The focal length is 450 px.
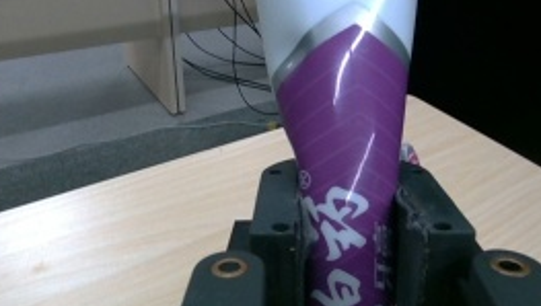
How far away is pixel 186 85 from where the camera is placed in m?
2.076

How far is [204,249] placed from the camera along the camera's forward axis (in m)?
0.385

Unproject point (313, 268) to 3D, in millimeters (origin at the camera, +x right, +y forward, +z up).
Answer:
(9, 86, -22)

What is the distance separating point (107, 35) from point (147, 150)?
41.2cm

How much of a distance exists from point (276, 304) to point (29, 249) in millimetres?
366

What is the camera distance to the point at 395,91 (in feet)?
0.292

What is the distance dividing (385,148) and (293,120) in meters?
0.019

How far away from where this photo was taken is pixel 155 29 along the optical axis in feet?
5.375

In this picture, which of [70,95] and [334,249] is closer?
[334,249]

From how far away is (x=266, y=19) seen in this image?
3.72 inches

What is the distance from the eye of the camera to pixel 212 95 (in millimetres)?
2021

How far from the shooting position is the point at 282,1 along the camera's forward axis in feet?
0.297

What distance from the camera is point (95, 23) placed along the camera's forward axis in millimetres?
1518

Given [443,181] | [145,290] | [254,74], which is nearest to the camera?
[145,290]

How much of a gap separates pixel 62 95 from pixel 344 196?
2076 mm

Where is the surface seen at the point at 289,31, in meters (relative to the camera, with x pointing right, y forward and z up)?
(0.004, 0.091, 0.024)

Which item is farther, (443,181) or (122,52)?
(122,52)

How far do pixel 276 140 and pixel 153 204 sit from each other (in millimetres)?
168

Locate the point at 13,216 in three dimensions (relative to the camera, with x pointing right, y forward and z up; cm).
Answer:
(-22.6, 41.0, -5.6)

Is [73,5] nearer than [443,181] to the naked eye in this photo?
No

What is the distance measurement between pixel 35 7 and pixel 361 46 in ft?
5.103

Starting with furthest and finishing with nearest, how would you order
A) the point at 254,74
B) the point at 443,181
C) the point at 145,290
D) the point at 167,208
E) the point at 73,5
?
the point at 254,74
the point at 73,5
the point at 443,181
the point at 167,208
the point at 145,290

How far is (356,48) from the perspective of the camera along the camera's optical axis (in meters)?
0.087
